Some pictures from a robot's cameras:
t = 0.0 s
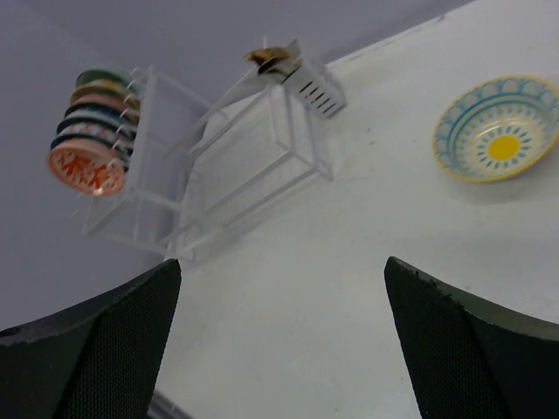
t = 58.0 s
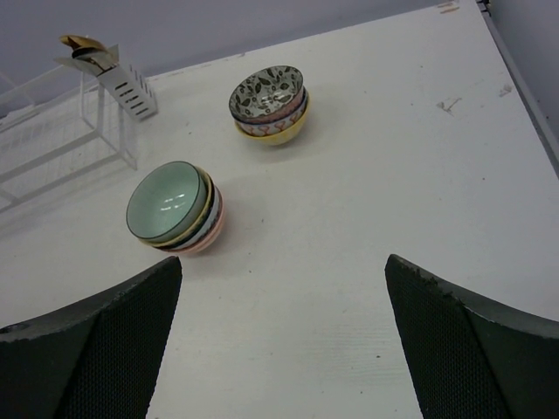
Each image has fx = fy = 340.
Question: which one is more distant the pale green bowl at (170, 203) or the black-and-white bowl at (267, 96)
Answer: the black-and-white bowl

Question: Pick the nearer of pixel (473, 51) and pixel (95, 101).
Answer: pixel (473, 51)

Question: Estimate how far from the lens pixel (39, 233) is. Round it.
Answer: approx. 61 cm

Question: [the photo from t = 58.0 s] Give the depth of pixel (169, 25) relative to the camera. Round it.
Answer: approx. 69 cm

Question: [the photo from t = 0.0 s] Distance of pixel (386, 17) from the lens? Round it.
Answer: approx. 57 cm

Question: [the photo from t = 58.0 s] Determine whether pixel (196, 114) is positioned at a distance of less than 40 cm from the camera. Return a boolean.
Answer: false

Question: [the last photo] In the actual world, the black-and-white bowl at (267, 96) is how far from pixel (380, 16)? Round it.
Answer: approx. 32 cm

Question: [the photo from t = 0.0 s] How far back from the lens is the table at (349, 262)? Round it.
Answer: approx. 48 cm

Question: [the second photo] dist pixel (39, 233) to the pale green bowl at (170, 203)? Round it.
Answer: approx. 33 cm

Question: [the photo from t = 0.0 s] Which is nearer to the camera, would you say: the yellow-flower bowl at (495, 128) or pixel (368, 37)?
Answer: the yellow-flower bowl at (495, 128)

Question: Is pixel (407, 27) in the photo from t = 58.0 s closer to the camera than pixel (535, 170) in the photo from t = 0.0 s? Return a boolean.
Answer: false

